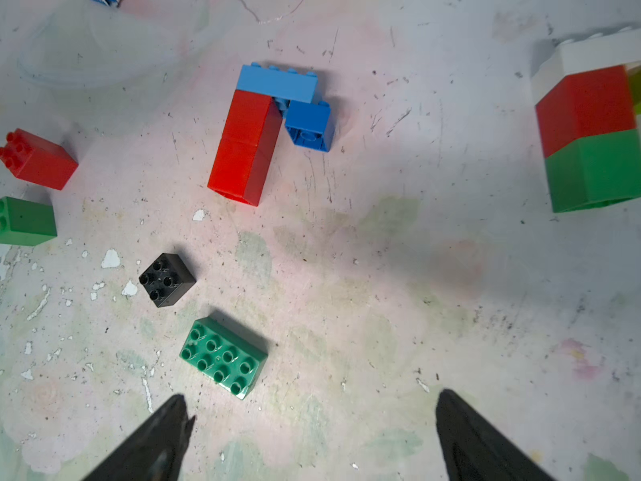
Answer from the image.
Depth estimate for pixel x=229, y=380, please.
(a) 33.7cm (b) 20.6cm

b

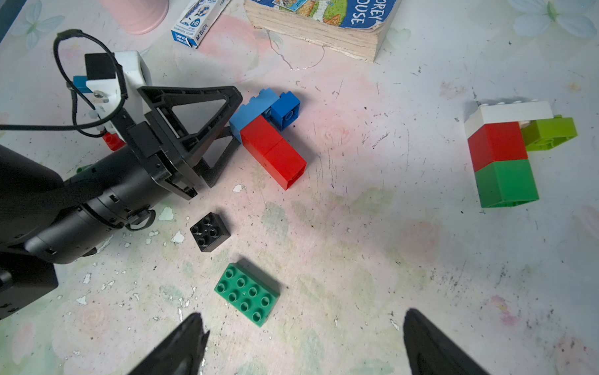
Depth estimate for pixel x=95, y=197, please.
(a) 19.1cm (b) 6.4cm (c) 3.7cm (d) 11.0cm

a

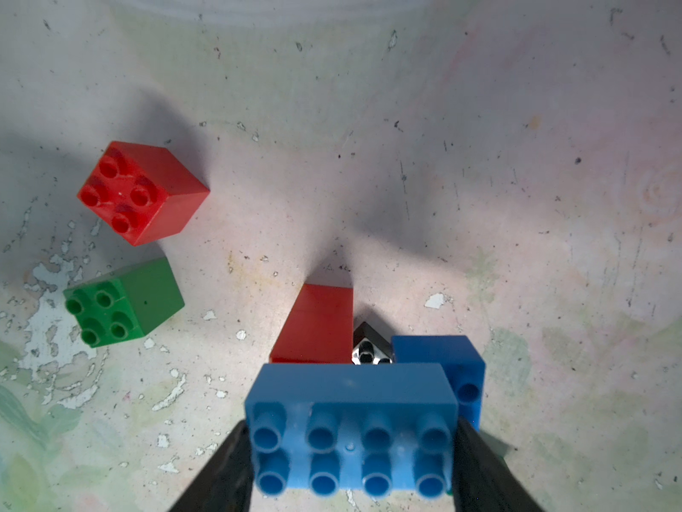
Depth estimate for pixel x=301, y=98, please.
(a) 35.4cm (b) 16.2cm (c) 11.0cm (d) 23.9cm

b

